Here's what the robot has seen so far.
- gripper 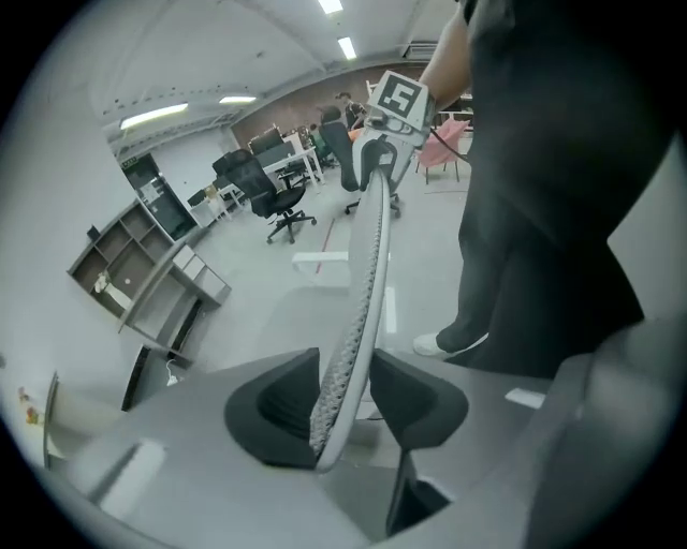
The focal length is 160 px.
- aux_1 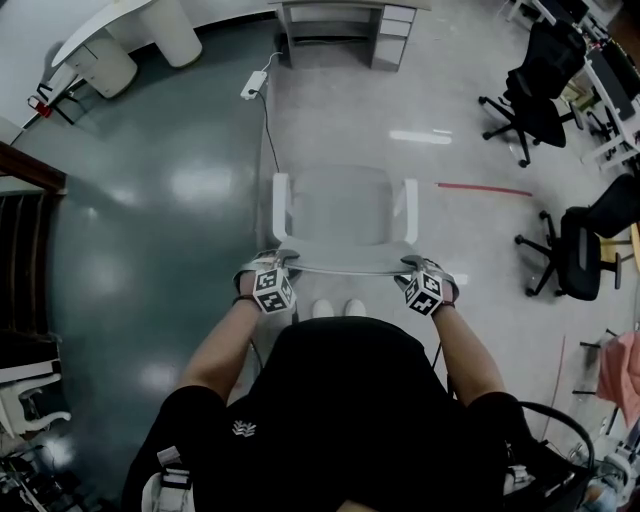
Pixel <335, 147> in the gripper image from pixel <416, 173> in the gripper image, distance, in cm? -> In the real scene, pixel <335, 147> in the gripper image and pixel <416, 173> in the gripper image are separated by 185 centimeters, point to point.
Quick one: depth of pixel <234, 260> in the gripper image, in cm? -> Judging by eye, pixel <234, 260> in the gripper image is 212 centimeters from the camera.
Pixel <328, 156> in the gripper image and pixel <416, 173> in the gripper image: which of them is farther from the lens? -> Of pixel <328, 156> in the gripper image and pixel <416, 173> in the gripper image, the one with the larger depth is pixel <328, 156> in the gripper image.
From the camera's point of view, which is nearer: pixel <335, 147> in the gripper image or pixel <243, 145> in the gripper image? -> Between pixel <335, 147> in the gripper image and pixel <243, 145> in the gripper image, the one closer to the camera is pixel <335, 147> in the gripper image.
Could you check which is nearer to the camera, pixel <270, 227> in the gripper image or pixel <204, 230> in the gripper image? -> Of the two, pixel <270, 227> in the gripper image and pixel <204, 230> in the gripper image, the one nearest the camera is pixel <270, 227> in the gripper image.
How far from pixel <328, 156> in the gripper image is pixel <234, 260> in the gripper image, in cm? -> Straight-line distance, pixel <234, 260> in the gripper image to pixel <328, 156> in the gripper image: 383 centimeters.
